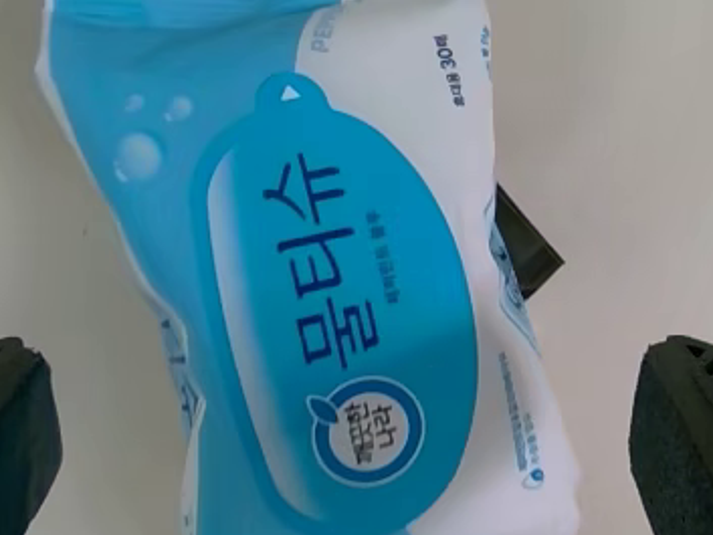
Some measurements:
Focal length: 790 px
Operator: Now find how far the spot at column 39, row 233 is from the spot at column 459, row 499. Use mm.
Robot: ~110 mm
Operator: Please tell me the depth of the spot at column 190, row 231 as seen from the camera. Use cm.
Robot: The spot at column 190, row 231 sits about 14 cm away.
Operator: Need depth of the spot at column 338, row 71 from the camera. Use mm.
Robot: Somewhere near 140 mm.
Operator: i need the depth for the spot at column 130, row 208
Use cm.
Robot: I'd estimate 14 cm.
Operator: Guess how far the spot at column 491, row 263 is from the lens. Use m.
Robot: Looks like 0.14 m.
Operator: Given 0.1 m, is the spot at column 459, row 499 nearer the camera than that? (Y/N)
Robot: N.
